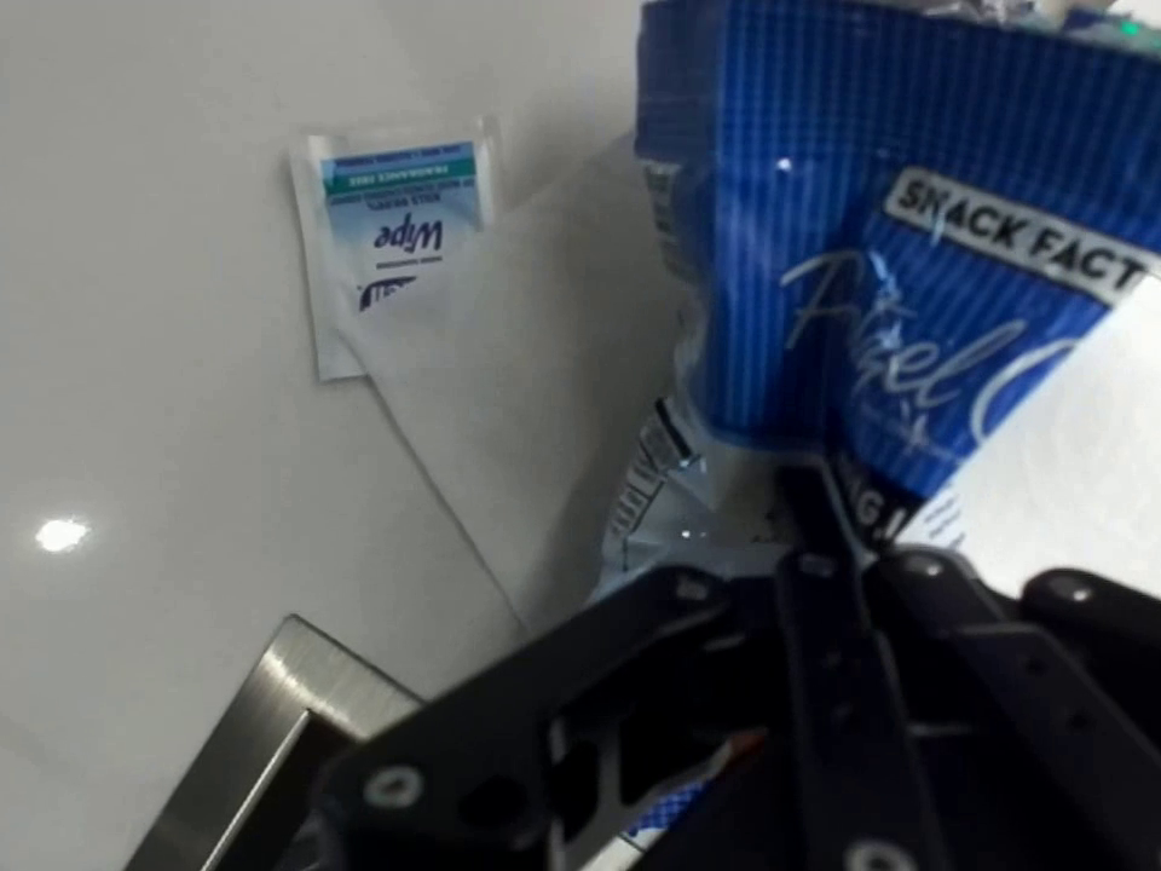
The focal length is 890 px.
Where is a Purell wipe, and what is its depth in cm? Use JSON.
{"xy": [392, 179], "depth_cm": 22.0}
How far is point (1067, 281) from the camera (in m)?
0.112
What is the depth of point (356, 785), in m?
0.086
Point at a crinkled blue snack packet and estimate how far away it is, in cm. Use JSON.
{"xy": [935, 173], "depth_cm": 11.6}
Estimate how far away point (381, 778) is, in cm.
8.7
